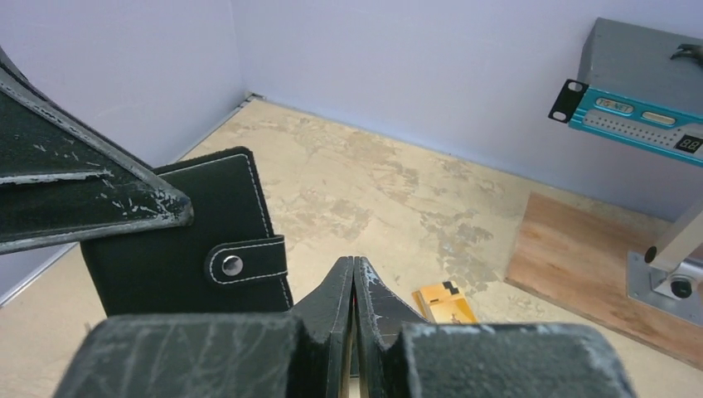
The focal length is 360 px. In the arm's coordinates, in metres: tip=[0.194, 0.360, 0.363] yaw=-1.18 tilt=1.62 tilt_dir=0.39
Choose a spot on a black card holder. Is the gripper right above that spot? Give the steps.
Black card holder: at (203, 267)
Spot straight below the gripper: below the picture
Offset right in the picture ≈ -0.069 m
Offset up in the picture ≈ 0.011 m
Picture right, in the arm's axes = (cos(yaw), sin(yaw)) = (cos(-1.18), sin(-1.18)) = (0.381, -0.925)
Picture up, in the arm's axes = (-sin(yaw), cos(yaw)) = (0.925, 0.381)
Move = offset right · picture right + offset up · picture up = -0.069 · (0.381, -0.925) + 0.011 · (0.925, 0.381) = (-0.016, 0.068) m
Target = tip + move = (0.194, 0.360) + (-0.016, 0.068) = (0.178, 0.428) m
Distance to move = √((-0.016)² + 0.068²) = 0.070 m
Lined up (within 0.02 m)? 0.070 ≥ 0.02, so no
